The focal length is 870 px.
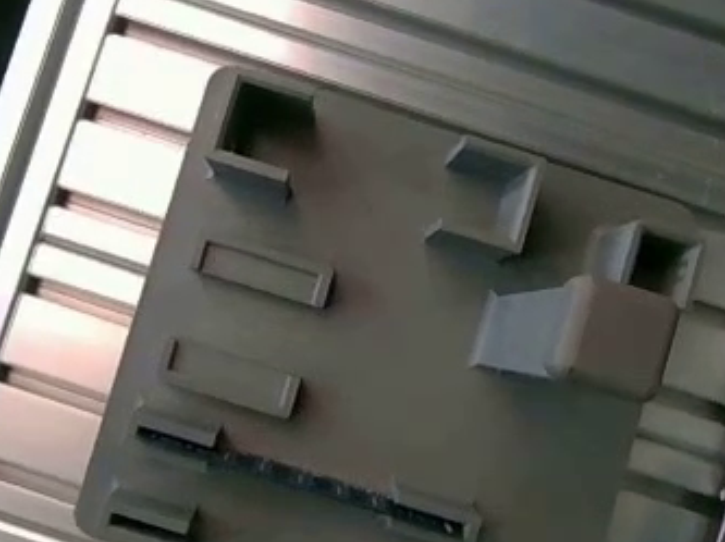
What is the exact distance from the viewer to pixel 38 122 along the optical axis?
0.372 metres

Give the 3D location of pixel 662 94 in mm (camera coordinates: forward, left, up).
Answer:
(389, -131, 77)

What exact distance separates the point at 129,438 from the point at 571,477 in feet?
0.607

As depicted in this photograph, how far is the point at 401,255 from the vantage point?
36.9cm

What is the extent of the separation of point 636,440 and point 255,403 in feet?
0.545

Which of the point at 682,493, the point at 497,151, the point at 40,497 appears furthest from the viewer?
the point at 682,493

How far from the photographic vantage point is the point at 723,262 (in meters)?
0.387

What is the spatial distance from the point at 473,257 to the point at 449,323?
2.9 cm

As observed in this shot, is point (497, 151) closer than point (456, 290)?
Yes

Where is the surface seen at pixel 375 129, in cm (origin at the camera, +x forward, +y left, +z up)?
(37.2, -0.5, 6.0)

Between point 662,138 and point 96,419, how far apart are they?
274 millimetres

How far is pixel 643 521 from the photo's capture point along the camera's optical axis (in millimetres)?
378

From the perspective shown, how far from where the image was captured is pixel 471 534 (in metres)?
0.340

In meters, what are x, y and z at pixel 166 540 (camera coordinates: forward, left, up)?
(0.333, 0.077, -0.107)

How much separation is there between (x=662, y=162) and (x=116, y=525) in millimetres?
277

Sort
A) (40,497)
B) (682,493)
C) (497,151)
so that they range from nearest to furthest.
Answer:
(497,151), (40,497), (682,493)

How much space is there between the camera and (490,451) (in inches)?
14.46

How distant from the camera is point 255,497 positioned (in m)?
0.358

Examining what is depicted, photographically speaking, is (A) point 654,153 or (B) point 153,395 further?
(A) point 654,153

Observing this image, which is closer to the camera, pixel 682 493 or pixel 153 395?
pixel 153 395

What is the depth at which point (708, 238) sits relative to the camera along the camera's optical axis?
0.387m

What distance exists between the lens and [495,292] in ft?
1.216

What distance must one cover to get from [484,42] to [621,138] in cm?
7.3
